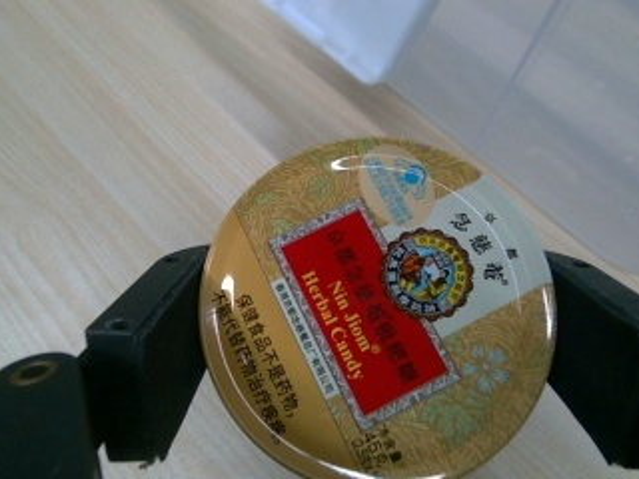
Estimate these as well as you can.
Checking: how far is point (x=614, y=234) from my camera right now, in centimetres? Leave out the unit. 17.4
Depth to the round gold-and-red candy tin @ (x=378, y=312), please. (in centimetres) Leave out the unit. 7.8
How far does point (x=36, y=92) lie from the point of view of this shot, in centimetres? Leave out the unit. 20.0
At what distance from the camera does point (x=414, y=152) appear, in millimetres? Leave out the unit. 84
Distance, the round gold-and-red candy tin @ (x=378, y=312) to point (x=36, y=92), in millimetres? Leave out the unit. 204
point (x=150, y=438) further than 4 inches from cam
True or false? false
